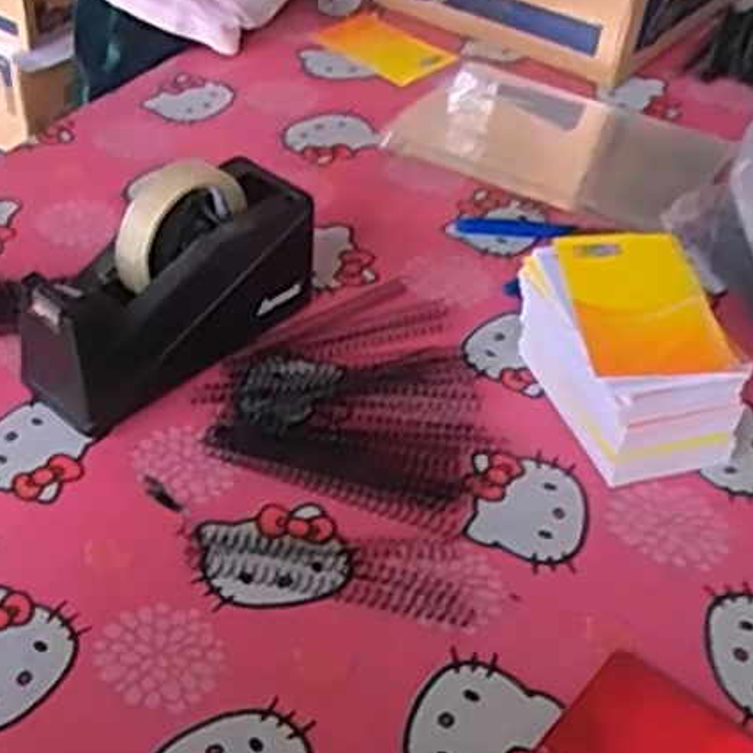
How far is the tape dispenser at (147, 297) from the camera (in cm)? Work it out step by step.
Edges: (25, 387), (308, 194)
True size: about 22.2 cm
Apparent size = sqrt((308 - 25)^2 + (387 - 194)^2) = 343 px
Focal length: about 1040 px
Depth = focal length * true size / apparent size = 1040 * 22.2 / 343 = 67.3 cm
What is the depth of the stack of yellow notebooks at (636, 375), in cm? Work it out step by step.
Edges: (626, 233), (626, 486)
True size: about 15.7 cm
Apparent size = 486 - 233 = 253 px
Depth = focal length * true size / apparent size = 1040 * 15.7 / 253 = 64.5 cm
